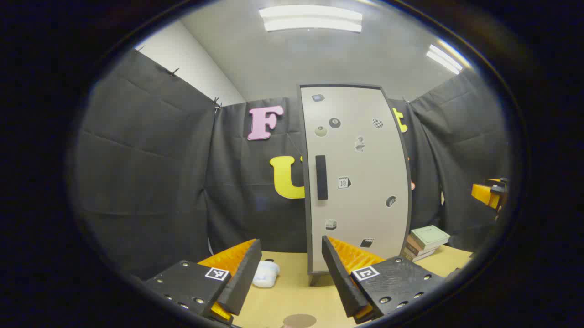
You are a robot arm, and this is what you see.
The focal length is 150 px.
Please determine whether the white crumpled cloth at (266, 274) is closer to the camera than the spot at pixel (188, 164).
1) No
2) Yes
2)
Work out how far the spot at pixel (234, 166) is from the camera's viewpoint.
1) 0.64 meters
2) 1.10 meters
2)
How do the spot at pixel (324, 110) and the spot at pixel (361, 172) compare, which is closer to the camera?
1) the spot at pixel (324, 110)
2) the spot at pixel (361, 172)
2)
